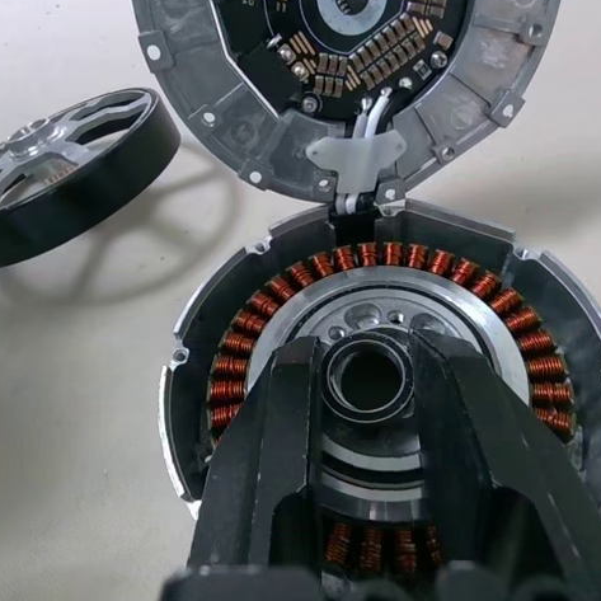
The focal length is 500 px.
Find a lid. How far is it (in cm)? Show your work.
Location: (325, 93)
Endpoints: (167, 96), (521, 96)
Span in pixels = 521 - 167 = 354 px
Physical span ~ 8.2 cm
Depth = focal length * physical span / span in pixels = 500 * 8.2 / 354 = 11.6 cm
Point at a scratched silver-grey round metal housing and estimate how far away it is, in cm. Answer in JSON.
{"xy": [474, 98], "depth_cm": 11.9}
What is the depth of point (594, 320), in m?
0.104
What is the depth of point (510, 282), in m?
0.121
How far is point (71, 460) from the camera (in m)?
0.135
